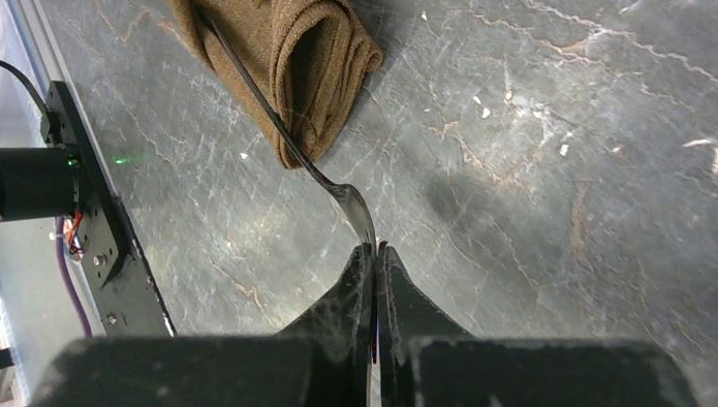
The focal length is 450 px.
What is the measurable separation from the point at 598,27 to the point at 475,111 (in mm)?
48

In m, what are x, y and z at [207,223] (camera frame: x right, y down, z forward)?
(-0.099, 0.013, 0.299)

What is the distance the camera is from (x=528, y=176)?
0.503ft

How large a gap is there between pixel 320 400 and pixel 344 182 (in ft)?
0.569

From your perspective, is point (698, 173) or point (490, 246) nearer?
point (698, 173)

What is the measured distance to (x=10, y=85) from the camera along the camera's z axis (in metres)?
0.561

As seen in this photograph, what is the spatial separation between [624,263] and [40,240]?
2.038 feet

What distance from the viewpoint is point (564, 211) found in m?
0.146

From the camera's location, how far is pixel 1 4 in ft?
1.824

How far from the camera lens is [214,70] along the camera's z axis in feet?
0.802

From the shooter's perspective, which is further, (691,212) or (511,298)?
(511,298)

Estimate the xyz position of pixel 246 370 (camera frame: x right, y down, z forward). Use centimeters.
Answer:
(-0.8, 1.2, 3.3)

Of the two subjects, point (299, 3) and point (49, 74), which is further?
point (49, 74)

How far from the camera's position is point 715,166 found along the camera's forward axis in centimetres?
11.8

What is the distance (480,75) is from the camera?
16.1 cm

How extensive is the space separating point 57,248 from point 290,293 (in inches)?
14.31

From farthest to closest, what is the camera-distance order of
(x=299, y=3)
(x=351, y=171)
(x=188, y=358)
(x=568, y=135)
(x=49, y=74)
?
(x=49, y=74) → (x=351, y=171) → (x=299, y=3) → (x=568, y=135) → (x=188, y=358)

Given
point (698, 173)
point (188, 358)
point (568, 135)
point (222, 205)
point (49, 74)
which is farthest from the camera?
point (49, 74)

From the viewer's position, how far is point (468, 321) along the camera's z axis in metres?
0.175

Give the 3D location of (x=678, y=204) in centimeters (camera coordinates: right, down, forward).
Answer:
(9.3, 0.0, 12.5)

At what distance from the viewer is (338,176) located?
21.4 centimetres

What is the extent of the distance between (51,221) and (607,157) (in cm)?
56.7
